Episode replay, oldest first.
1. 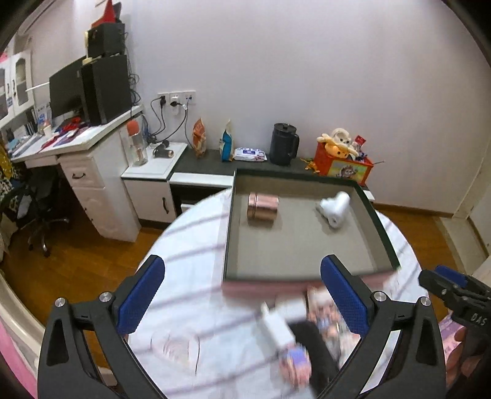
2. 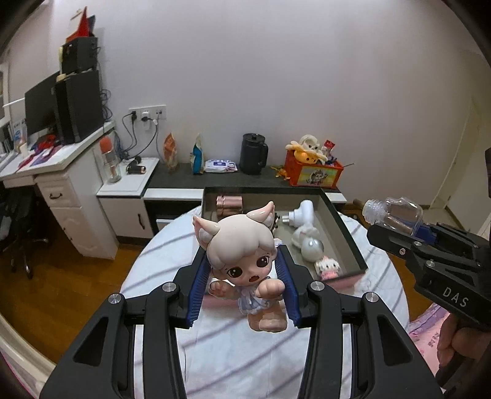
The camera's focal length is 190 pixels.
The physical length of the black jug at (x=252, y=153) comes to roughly 25 cm.
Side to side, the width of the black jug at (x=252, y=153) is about 16 cm.
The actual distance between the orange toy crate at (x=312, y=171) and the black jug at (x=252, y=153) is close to 37 cm.
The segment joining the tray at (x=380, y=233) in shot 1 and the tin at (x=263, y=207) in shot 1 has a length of 23 cm.
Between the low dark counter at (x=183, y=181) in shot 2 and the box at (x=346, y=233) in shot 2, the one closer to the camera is the box.
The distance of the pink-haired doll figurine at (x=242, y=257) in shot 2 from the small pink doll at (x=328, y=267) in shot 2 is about 27 cm.
